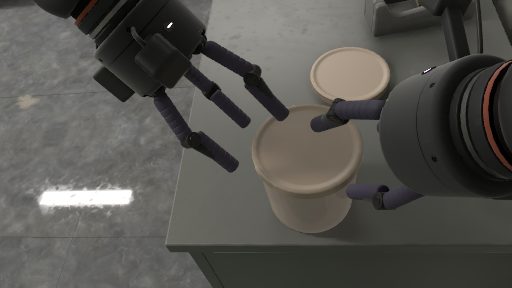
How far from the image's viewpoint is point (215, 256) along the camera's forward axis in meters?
0.544

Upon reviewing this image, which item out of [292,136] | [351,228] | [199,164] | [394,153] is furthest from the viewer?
[199,164]

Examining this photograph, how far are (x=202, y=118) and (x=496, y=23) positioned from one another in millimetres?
449

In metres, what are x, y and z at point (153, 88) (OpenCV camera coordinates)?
(-0.082, -0.044, 0.346)

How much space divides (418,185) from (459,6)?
0.392ft

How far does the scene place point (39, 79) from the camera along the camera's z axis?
7.196 feet

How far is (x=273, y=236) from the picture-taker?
482mm

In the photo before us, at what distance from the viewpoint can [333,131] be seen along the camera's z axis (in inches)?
16.85

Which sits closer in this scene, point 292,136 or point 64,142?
point 292,136

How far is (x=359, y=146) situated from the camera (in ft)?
1.352

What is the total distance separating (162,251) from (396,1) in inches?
46.98

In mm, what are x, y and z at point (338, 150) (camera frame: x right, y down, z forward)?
(79, 6, 414)

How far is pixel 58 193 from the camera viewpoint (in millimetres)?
1749

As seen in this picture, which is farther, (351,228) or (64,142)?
(64,142)

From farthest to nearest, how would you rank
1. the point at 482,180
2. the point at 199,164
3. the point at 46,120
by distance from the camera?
the point at 46,120 → the point at 199,164 → the point at 482,180

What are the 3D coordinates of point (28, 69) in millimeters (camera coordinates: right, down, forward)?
(-1188, -389, 2254)

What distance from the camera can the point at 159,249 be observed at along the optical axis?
1539 millimetres

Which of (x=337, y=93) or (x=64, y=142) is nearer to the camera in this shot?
(x=337, y=93)

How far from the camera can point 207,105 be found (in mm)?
615

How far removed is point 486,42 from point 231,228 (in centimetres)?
44.4

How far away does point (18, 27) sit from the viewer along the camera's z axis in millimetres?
2499

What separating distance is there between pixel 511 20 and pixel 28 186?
179.3 cm

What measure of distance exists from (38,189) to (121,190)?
36.6cm
